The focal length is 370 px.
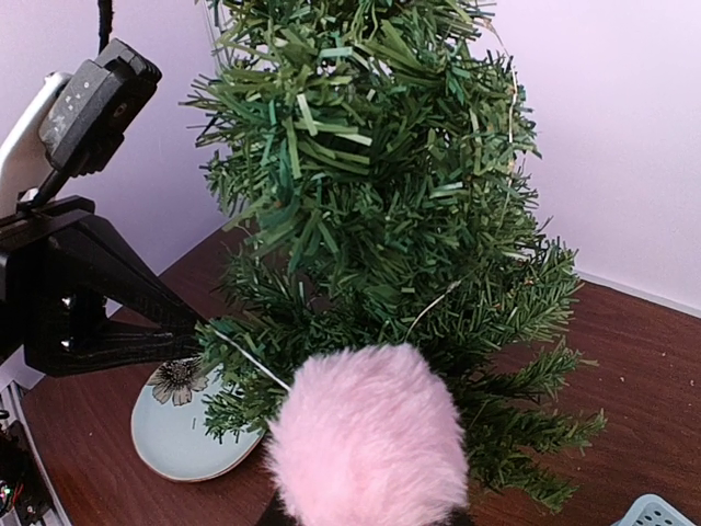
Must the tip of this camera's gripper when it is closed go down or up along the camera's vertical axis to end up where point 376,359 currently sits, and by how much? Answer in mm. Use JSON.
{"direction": "up", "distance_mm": 34}

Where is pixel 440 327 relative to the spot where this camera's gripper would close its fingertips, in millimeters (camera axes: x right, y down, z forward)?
(32, -29, 49)

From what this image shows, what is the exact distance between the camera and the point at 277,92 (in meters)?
0.09

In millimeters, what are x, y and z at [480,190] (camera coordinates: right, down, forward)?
(38, -21, 107)

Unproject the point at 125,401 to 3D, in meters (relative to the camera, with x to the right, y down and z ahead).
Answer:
(-0.334, 0.204, 0.440)

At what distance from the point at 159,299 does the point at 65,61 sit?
605mm

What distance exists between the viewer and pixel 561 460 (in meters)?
0.31

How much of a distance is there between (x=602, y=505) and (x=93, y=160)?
1.578ft

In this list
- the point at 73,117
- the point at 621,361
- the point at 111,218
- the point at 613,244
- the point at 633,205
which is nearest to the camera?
the point at 73,117

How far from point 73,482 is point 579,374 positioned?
0.67 metres

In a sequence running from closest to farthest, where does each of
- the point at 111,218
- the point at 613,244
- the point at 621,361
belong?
1. the point at 621,361
2. the point at 613,244
3. the point at 111,218

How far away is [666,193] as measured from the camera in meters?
0.38

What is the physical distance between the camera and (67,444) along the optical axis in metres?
0.38

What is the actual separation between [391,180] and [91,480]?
53.0 cm

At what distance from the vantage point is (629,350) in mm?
391

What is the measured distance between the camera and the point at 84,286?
125mm

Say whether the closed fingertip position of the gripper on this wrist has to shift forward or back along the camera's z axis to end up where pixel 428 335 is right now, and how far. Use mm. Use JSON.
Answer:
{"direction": "forward", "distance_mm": 47}

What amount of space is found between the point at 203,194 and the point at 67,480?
0.63m

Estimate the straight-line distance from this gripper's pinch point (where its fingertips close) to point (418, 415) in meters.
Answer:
0.04

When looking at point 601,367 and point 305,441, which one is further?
point 601,367

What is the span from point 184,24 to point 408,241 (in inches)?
30.07

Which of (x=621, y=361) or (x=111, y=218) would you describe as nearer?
(x=621, y=361)

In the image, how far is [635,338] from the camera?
401mm

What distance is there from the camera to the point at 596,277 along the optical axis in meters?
0.51

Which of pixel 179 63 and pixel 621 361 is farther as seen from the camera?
pixel 179 63

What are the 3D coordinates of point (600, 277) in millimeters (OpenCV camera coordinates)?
(391, 28, 505)

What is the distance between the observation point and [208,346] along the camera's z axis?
0.14 m
